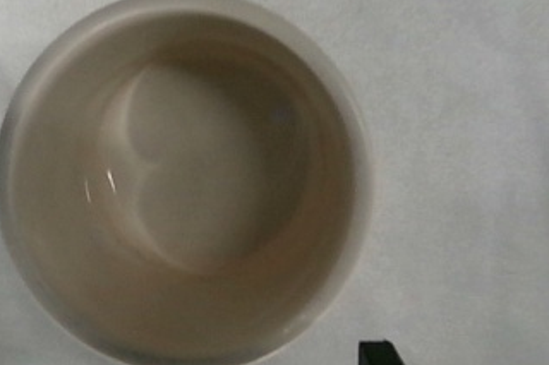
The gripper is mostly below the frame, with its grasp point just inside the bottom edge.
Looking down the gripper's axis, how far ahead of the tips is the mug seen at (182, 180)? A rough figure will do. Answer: 4 inches
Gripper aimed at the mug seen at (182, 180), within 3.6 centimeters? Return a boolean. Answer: true
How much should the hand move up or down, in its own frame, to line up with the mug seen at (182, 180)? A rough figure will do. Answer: 1 inch up
